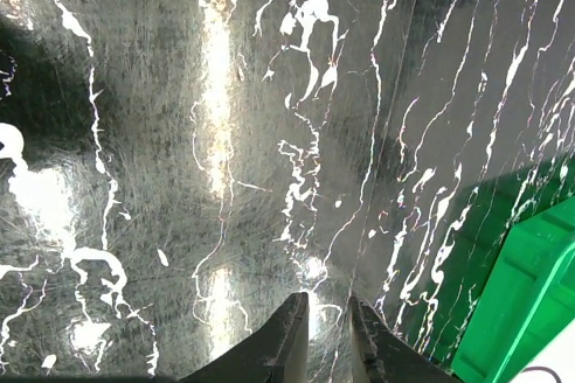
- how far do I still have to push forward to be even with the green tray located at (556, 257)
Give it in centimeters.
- 19.0 cm
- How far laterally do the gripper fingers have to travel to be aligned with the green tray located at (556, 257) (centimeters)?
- right: 21.4 cm
